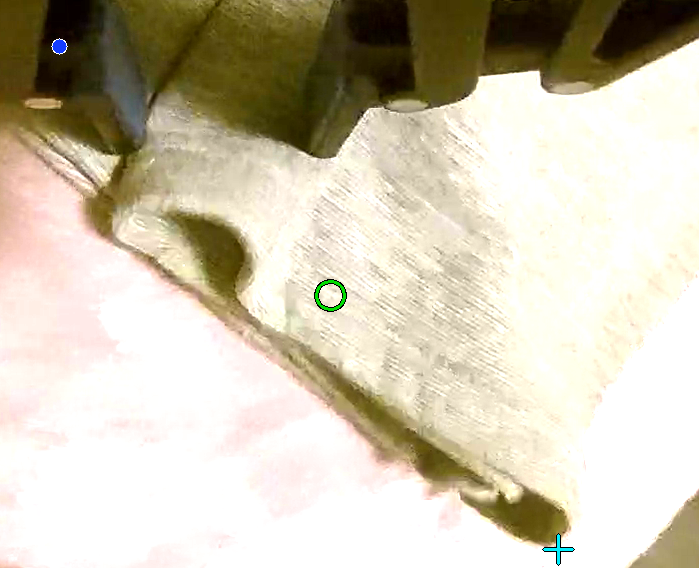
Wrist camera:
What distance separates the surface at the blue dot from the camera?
Roughly 9.0 cm.
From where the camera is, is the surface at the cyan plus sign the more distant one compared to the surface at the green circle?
Yes.
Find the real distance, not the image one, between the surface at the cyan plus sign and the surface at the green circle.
Approximately 31.6 cm.
